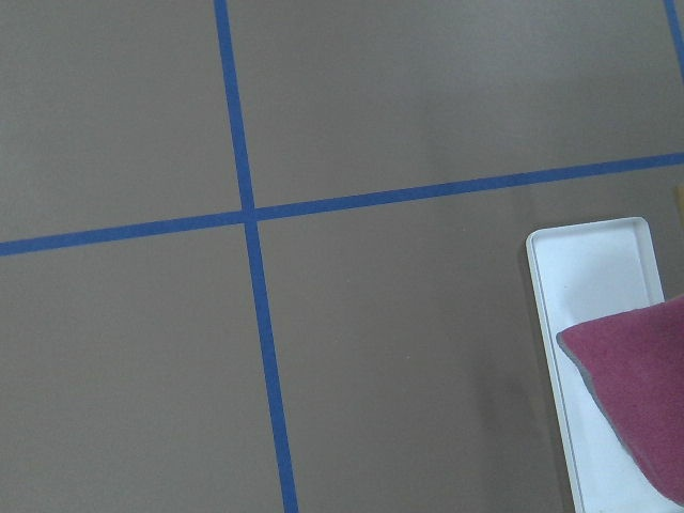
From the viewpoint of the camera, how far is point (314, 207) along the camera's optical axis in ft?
1.285

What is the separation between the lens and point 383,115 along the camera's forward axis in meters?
0.408

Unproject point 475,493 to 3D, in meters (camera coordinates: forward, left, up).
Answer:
(0.376, -0.100, -0.177)

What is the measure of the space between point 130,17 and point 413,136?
245 millimetres

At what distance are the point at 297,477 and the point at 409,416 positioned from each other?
94 millimetres

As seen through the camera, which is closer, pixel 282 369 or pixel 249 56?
pixel 282 369

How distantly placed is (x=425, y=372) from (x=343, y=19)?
29.6cm

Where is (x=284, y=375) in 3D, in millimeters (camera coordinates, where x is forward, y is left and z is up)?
(372, 43, -87)

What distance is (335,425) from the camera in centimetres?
37.1

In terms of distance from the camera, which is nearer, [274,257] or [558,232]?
[274,257]

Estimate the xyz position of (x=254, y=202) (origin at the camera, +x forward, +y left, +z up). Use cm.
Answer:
(38.7, 6.8, 4.4)

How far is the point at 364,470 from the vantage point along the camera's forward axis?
36.9cm

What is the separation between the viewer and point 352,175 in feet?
1.308

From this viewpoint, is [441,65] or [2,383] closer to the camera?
[2,383]

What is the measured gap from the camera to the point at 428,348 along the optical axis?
38.7cm

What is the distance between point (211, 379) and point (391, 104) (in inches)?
10.25

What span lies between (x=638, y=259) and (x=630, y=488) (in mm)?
184

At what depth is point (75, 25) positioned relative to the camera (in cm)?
38.9

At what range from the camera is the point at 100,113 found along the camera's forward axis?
382mm

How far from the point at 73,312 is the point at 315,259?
0.593ft

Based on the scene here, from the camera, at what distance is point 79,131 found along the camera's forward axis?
0.379 metres
